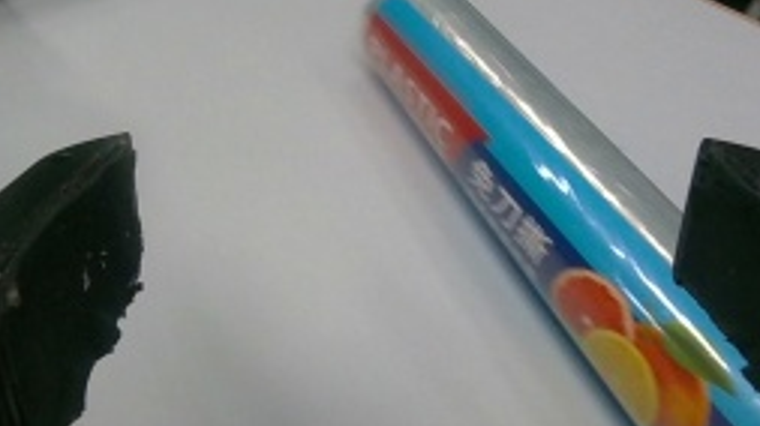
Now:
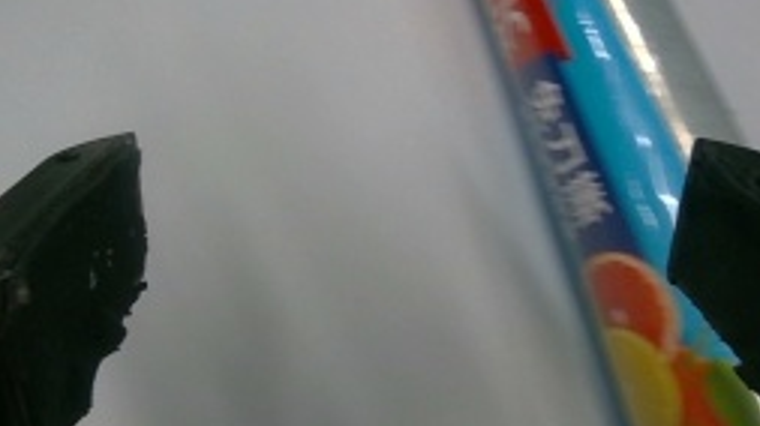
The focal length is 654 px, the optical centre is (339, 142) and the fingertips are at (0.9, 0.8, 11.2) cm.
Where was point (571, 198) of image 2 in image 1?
[523, 244]
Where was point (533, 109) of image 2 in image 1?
[473, 187]
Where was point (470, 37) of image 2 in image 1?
[412, 151]
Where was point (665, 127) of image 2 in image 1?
[578, 173]
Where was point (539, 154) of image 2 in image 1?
[489, 220]
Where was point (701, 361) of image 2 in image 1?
[657, 330]
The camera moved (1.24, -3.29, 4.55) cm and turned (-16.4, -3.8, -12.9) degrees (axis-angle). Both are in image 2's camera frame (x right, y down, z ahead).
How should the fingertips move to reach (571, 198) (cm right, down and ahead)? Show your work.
Same point in image 1: (523, 244)
Lens distortion: small
Without the rotation = (523, 244) rotated by (16.4, 3.8, 12.9) degrees = (561, 101)
Disparity in y = 101 - 198 = -97 px
Pixels from centre = 101 - 142 = -41 px
Depth = (focal length × move down - pixels from centre × move ahead) / disparity = (654 × (-3.29) - (-41) × 4.55) / (-97) = (-2151.66 - (-186.55)) / (-97) = -1965.11 / (-97) = 20.3 cm
Right of the camera = (x - centre x) × depth / focal length = (571 - 339) × 20.3 / 654 = 7.2 cm
Down from the camera = (y - centre y) × depth / focal length = (198 - 142) × 20.3 / 654 = 1.7 cm
From the fingertips = (right, down, depth) - fingertips = (7.2, 1.7, 20.3) - (0.9, 0.8, 11.2) = (6.3, 0.9, 9.1) cm
Between the fingers? no
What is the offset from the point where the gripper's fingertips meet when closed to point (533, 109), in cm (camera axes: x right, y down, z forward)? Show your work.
Same point in image 1: (473, 187)
Lens distortion: small
Without the rotation = (473, 187) rotated by (16.4, 3.8, 12.9) degrees = (529, 33)
Disparity in y = 33 - 109 = -76 px
Pixels from centre = 33 - 142 = -109 px
Depth = (focal length × move down - pixels from centre × move ahead) / disparity = (654 × (-3.29) - (-109) × 4.55) / (-76) = (-2151.66 - (-495.95)) / (-76) = -1655.71 / (-76) = 21.8 cm
Right of the camera = (x - centre x) × depth / focal length = (533 - 339) × 21.8 / 654 = 6.5 cm
Down from the camera = (y - centre y) × depth / focal length = (109 - 142) × 21.8 / 654 = -1.1 cm
From the fingertips = (right, down, depth) - fingertips = (6.5, -1.1, 21.8) - (0.9, 0.8, 11.2) = (5.6, -1.9, 10.6) cm
Between the fingers? no
